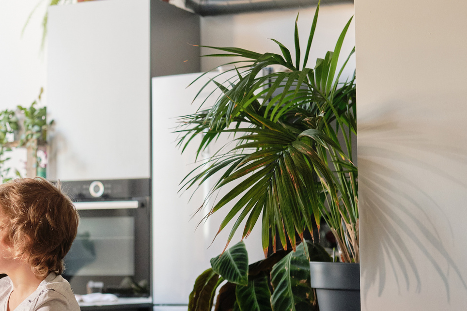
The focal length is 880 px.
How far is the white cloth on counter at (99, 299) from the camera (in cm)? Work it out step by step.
Endpoints: (76, 300), (118, 298)
Actual size ≈ 20.9 cm
Apparent size = √((118 − 76)² + (300 − 298)²) = 42 px
Distance from the camera = focal length × actual size / apparent size = 880 × 20.9 / 42 = 437.9 cm
